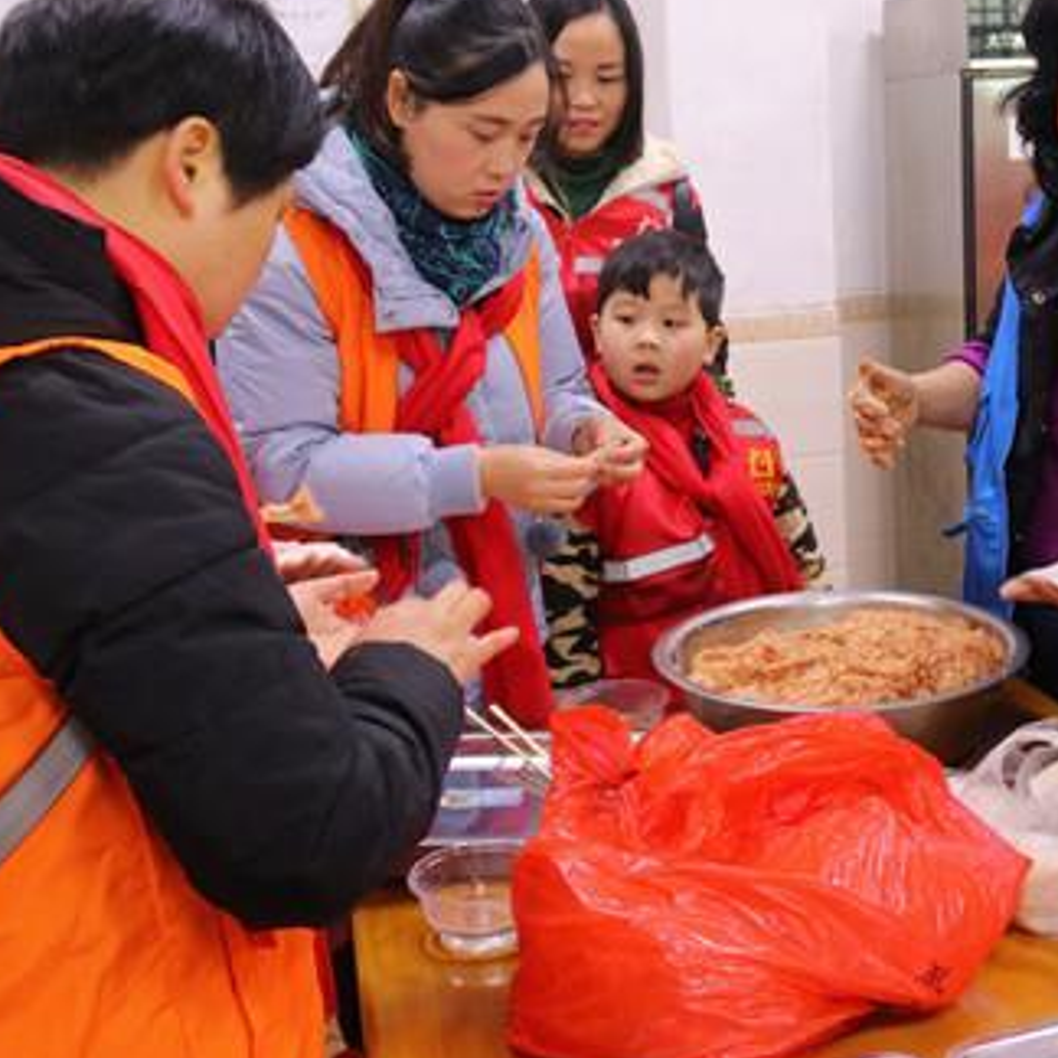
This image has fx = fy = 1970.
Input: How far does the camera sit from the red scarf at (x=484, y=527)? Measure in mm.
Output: 2591mm.
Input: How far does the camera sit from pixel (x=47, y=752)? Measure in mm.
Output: 1463mm.
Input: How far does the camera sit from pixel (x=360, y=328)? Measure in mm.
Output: 2448mm.
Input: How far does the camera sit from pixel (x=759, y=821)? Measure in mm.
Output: 1889mm.
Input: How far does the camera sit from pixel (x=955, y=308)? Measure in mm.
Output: 4552mm.
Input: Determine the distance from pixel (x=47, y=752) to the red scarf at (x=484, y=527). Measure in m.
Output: Somewhere around 1.148m.
